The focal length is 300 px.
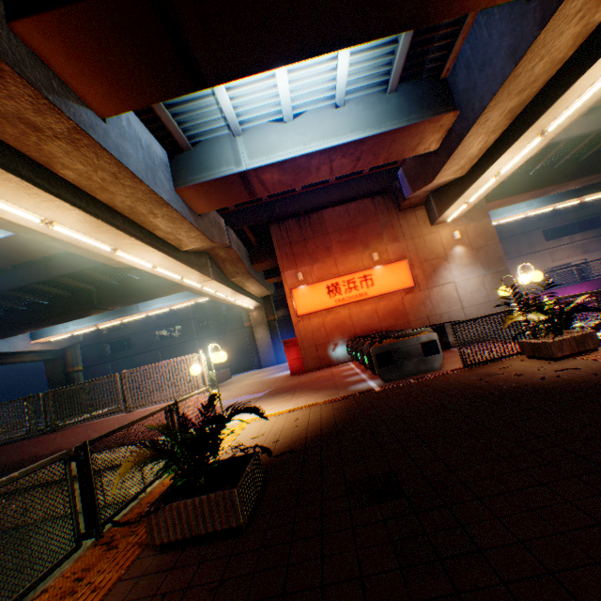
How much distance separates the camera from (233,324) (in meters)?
42.2

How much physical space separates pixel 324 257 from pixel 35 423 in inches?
549

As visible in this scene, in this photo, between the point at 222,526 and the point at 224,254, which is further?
the point at 224,254

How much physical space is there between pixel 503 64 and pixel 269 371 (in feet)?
71.6

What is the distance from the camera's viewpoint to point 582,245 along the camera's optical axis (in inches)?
1607

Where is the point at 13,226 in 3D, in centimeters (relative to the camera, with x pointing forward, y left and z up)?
(845, 807, 207)

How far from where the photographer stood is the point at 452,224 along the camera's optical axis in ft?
55.8

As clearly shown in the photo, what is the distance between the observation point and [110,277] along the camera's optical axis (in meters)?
21.0

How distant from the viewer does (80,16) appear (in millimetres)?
4844

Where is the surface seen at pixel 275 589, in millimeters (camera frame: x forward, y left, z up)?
(2281, 189, -2192)

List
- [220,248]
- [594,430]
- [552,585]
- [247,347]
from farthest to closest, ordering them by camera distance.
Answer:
[247,347] > [220,248] > [594,430] > [552,585]

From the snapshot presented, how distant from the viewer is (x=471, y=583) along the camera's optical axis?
1.93 metres

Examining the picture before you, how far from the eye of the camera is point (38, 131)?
5.73m

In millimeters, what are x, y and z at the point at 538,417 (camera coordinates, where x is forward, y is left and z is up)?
(4027, -3190, -1567)

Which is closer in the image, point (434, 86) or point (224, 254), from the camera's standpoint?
point (434, 86)

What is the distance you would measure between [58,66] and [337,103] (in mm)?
7395

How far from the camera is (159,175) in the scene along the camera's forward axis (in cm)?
908

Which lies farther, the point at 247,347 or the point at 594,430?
the point at 247,347

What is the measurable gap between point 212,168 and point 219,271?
8628 mm

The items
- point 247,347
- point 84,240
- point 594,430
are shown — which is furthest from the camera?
point 247,347

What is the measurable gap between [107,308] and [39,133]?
19.8m

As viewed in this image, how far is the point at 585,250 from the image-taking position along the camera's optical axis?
134 ft

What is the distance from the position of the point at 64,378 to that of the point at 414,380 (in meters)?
36.7
